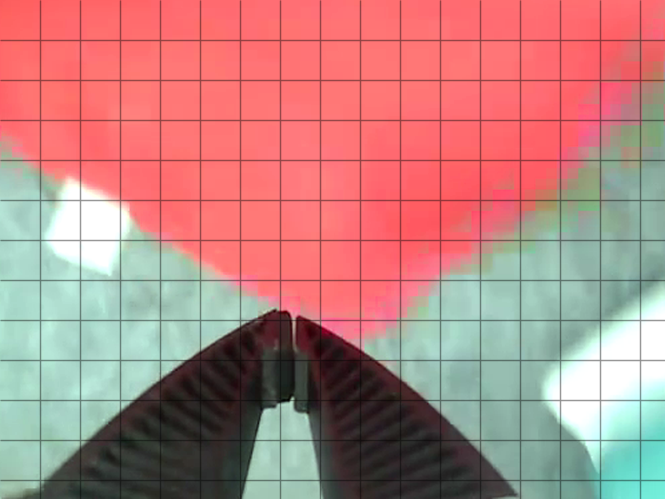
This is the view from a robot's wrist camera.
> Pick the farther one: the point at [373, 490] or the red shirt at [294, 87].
the red shirt at [294, 87]
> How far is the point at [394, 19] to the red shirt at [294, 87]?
3.1 cm
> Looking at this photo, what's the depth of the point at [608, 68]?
16.2 cm
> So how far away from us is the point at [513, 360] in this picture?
20.6 cm
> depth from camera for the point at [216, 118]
16.6 cm
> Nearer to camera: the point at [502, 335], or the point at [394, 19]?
the point at [394, 19]
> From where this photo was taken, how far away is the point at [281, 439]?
22.1 cm
